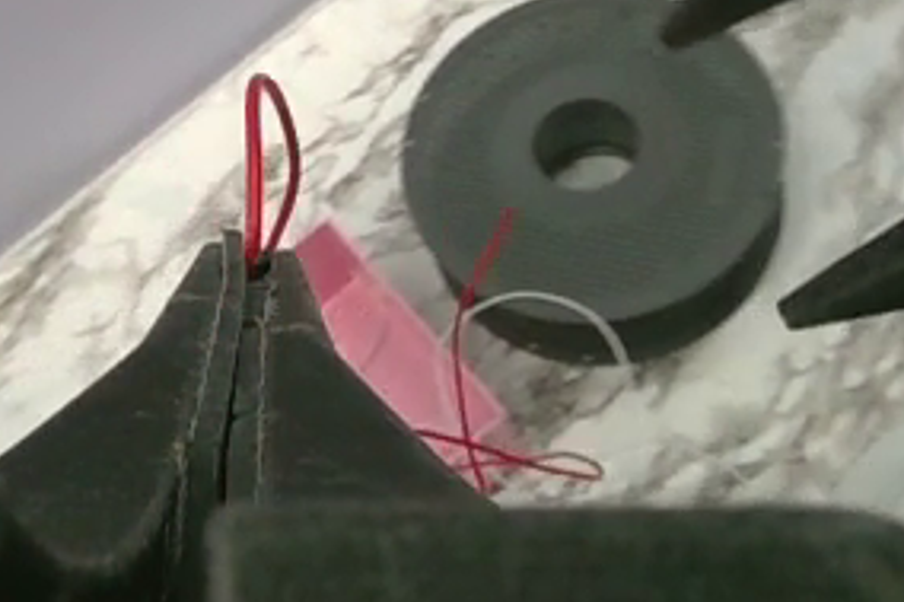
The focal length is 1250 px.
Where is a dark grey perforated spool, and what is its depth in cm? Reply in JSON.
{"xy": [660, 246], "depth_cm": 61.6}
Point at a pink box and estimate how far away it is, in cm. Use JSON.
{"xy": [383, 342], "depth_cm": 70.2}
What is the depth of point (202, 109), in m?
0.836
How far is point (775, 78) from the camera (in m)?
0.716
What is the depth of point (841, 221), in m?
0.661
